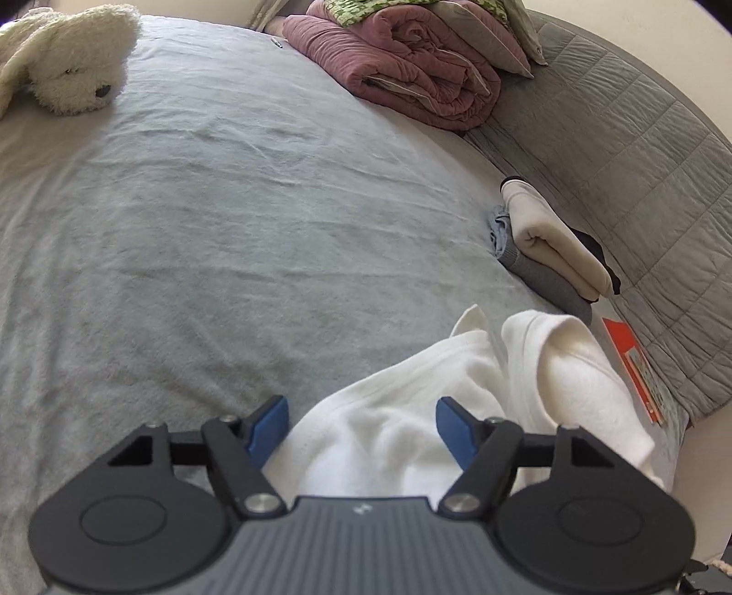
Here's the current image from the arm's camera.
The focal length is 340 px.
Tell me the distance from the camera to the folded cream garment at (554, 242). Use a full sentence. Judging by eye, the folded cream garment at (554, 242) is 0.387 m from the camera.
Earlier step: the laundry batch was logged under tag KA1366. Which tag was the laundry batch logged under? Tag KA1366
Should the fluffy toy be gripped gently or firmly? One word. Gently
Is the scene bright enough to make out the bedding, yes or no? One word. Yes
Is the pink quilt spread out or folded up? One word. Folded
